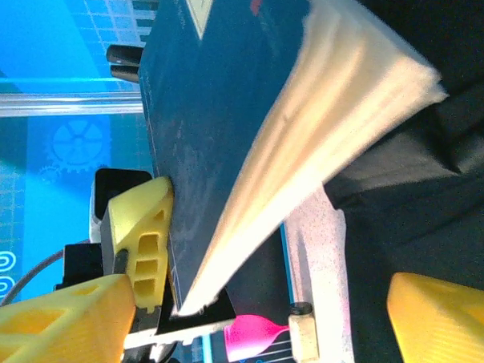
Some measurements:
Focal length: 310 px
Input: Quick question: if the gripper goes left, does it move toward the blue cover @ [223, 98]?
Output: yep
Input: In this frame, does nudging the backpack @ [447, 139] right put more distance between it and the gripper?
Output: yep
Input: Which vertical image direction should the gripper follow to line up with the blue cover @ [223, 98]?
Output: up
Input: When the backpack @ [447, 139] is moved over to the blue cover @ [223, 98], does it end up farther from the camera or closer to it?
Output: closer
